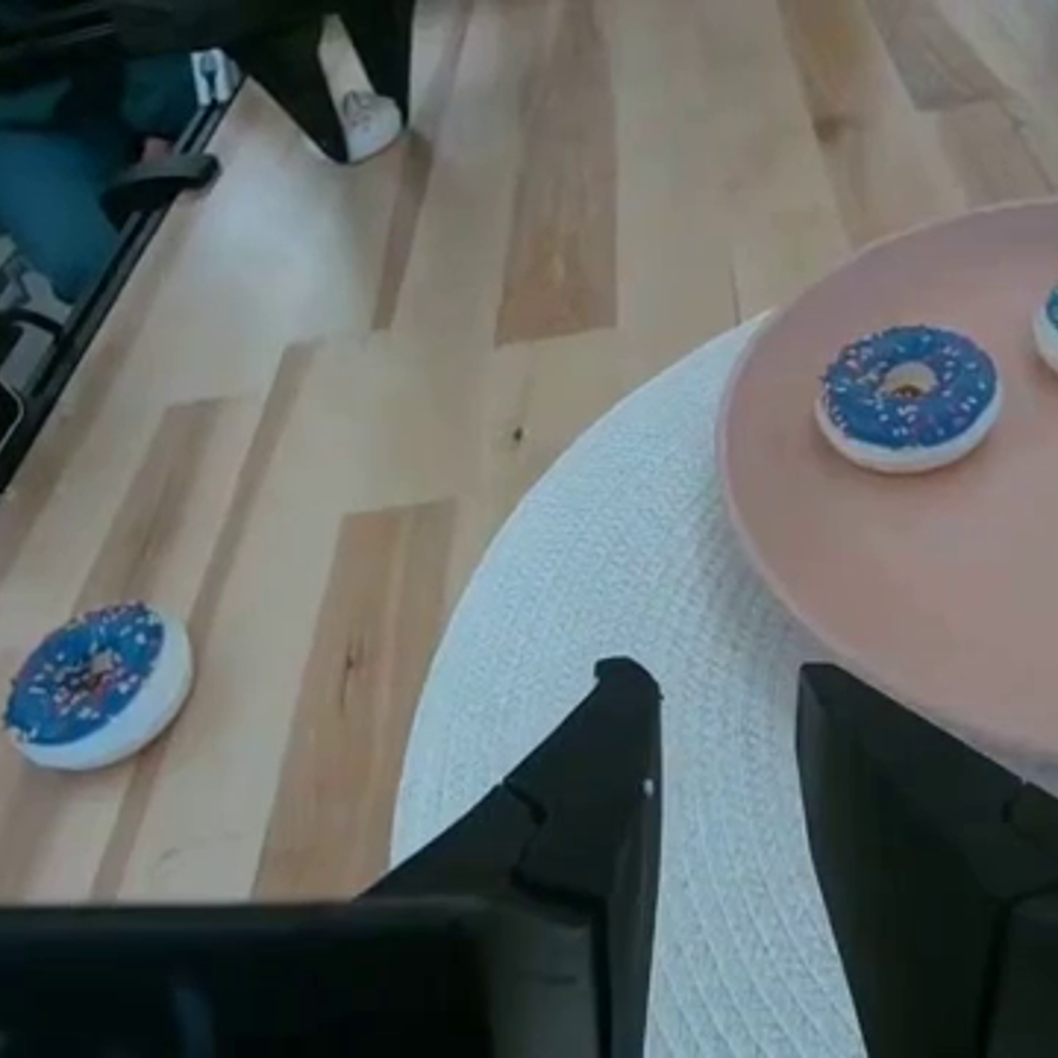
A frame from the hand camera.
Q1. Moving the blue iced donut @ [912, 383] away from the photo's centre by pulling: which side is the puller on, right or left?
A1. right

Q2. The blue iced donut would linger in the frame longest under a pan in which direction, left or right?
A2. right

